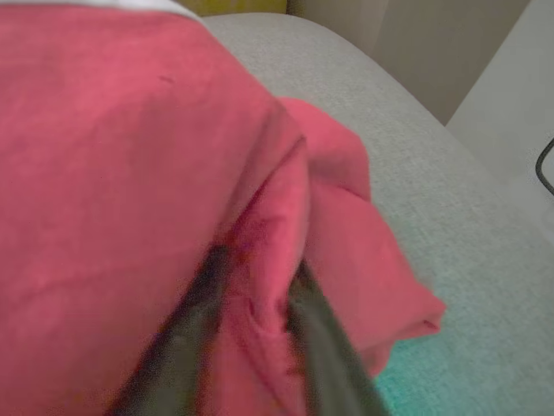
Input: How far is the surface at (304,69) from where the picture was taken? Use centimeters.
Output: ~24.4 cm
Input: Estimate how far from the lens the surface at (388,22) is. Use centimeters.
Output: ~33.8 cm
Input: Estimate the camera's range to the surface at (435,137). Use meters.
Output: ~0.214 m
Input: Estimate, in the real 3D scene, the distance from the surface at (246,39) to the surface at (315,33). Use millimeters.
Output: ~73 mm
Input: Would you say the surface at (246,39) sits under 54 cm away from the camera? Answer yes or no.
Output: yes
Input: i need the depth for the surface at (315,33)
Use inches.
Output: ~11.7 in
